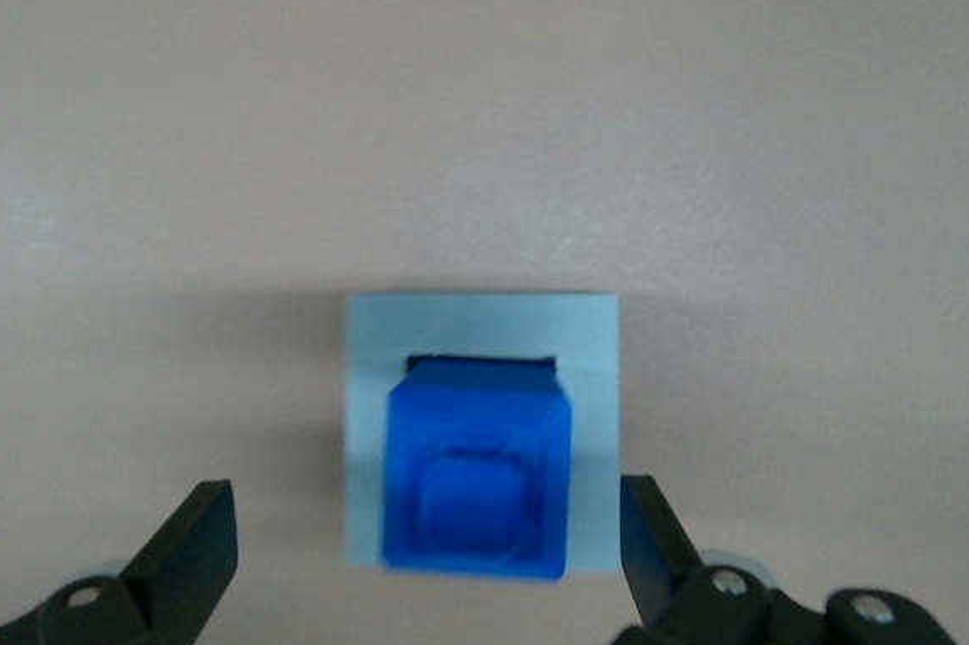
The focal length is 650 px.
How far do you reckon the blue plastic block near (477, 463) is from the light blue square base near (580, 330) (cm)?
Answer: roughly 7.7 cm
